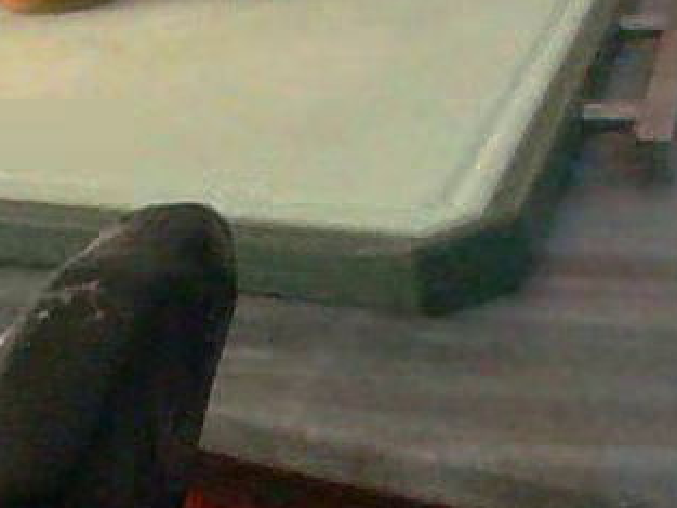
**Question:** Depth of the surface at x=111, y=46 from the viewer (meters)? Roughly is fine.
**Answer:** about 0.42m

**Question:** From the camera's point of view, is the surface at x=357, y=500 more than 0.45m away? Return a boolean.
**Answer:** false

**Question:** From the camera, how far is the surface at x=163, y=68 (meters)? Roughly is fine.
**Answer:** about 0.38m

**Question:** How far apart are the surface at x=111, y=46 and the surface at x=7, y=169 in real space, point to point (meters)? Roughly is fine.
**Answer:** about 0.13m

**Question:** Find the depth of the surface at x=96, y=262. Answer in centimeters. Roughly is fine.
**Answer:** about 8cm

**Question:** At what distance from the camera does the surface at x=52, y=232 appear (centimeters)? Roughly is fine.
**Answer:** about 28cm

